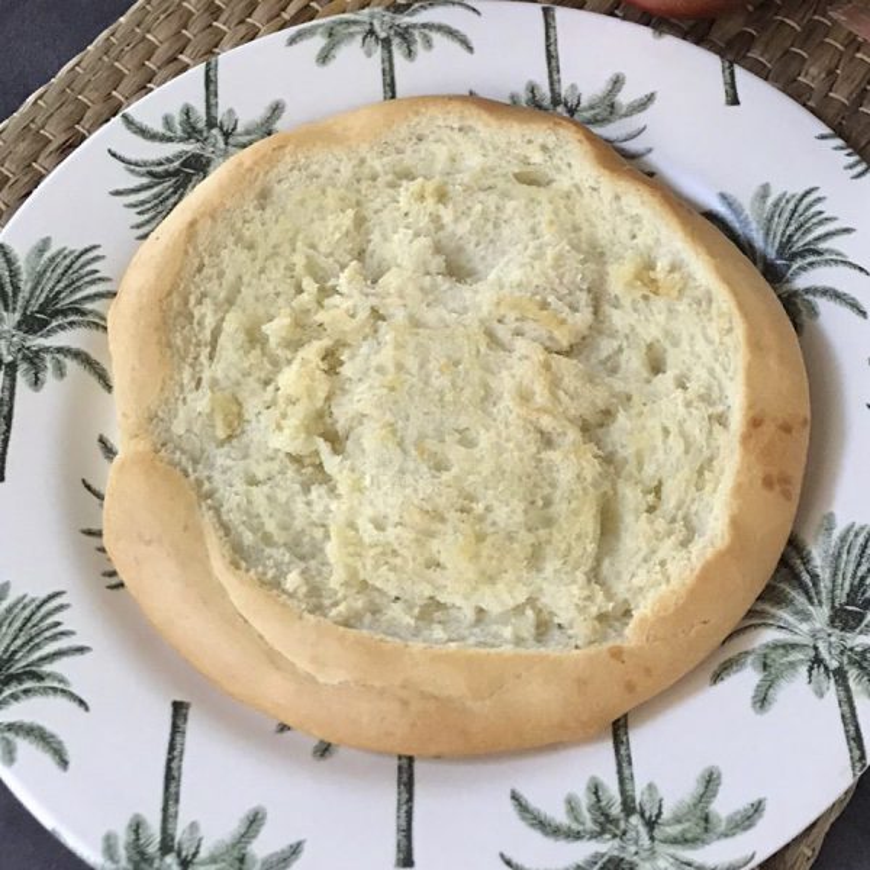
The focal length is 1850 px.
Between the spot at pixel (635, 184) and the round bread located at (447, 428), how far is it in m?
=> 0.086 m
What depth does the camera see the round bread located at (447, 428) at in m?
=> 0.465 m
Distance of the spot at pixel (87, 464) from the lens in m?
=> 0.483 m
Estimate the distance from the camera to the spot at pixel (47, 326). I need it in m.
=> 0.498 m
